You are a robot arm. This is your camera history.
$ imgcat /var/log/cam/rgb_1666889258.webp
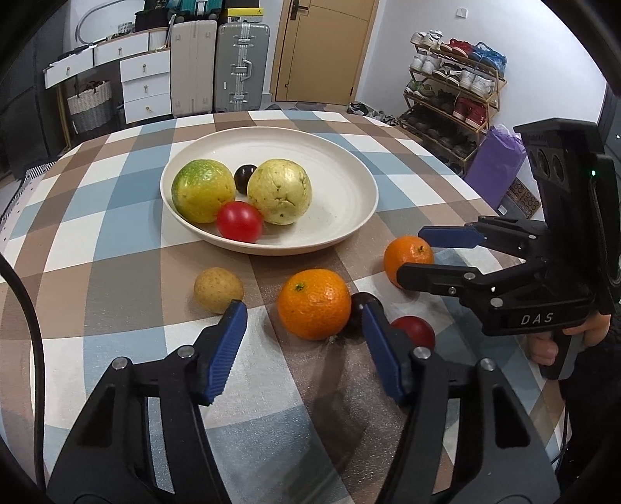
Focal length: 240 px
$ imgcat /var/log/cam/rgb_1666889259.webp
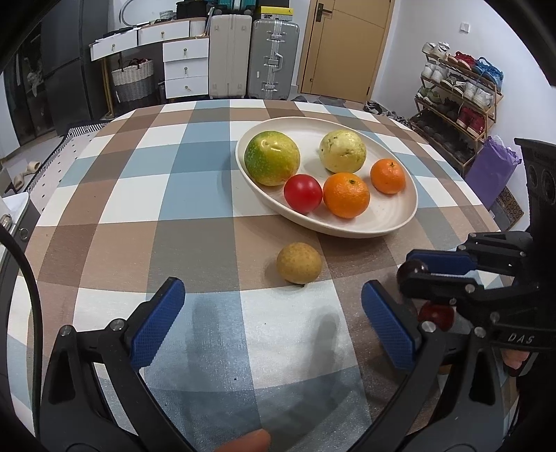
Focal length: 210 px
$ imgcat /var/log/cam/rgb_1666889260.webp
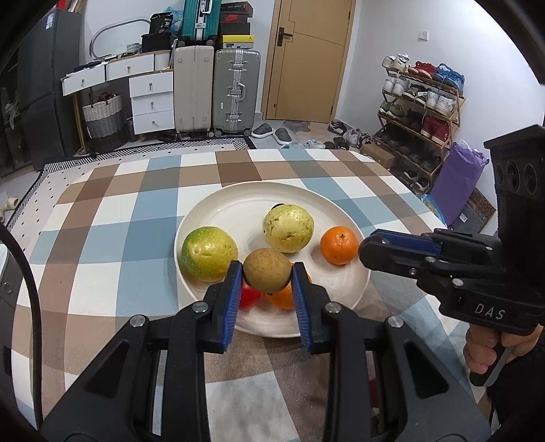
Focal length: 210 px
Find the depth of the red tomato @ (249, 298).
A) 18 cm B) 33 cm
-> A
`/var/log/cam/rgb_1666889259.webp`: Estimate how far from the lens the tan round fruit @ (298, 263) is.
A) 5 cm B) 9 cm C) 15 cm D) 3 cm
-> C
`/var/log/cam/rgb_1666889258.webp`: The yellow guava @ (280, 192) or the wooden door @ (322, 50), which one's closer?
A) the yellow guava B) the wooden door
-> A
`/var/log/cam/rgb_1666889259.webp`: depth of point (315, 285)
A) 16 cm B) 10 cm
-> A
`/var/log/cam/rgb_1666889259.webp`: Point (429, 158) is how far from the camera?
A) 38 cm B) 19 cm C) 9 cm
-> A
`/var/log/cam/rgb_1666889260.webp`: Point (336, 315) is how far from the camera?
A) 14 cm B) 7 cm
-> B
